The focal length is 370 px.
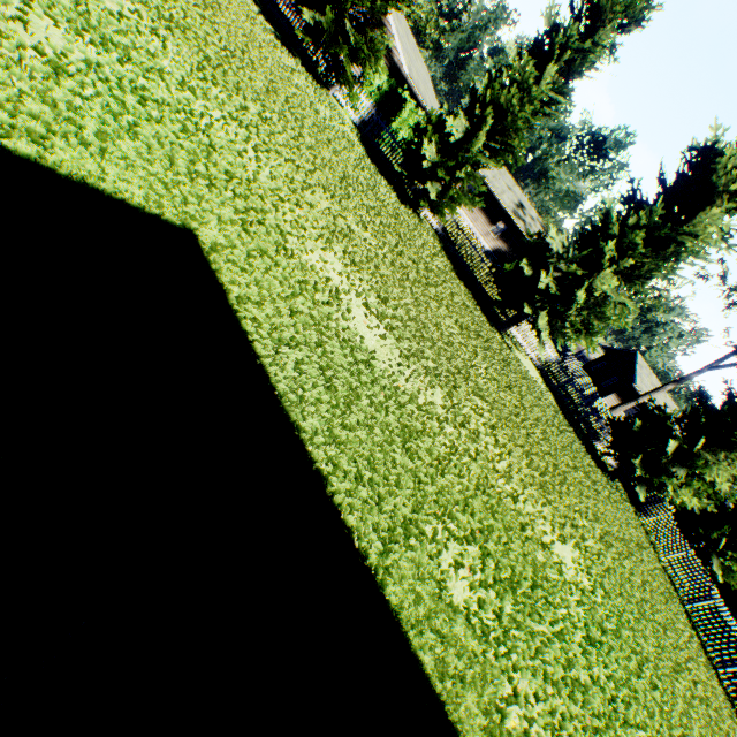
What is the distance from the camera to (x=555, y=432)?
14.3m

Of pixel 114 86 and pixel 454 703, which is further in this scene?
pixel 114 86

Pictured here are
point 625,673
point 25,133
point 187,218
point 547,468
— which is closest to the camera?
point 25,133

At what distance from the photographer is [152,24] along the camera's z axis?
657 cm

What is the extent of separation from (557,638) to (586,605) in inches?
83.3

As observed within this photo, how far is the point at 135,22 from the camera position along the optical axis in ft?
19.5

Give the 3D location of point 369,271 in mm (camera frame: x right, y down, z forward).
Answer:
(13, -2156, 8164)

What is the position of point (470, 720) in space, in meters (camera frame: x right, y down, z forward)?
(0.92, 3.19, 3.34)

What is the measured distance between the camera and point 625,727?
5543mm

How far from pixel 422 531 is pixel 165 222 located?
4.47m

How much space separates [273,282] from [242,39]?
410 inches

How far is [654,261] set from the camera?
14.0 meters

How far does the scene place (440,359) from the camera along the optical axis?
8367 mm

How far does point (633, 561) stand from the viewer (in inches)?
488

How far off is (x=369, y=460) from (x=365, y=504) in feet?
2.11

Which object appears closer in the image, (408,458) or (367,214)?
(408,458)

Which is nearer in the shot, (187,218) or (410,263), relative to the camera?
(187,218)

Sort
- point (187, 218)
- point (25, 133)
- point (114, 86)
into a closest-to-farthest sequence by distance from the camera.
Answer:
point (25, 133) → point (187, 218) → point (114, 86)

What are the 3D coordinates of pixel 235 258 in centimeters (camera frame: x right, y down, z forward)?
(-162, -134, 449)

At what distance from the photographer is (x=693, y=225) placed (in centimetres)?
1362

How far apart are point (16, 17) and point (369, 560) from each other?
665 cm

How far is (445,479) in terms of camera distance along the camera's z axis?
5.54m

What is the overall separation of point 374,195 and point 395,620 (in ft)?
41.3
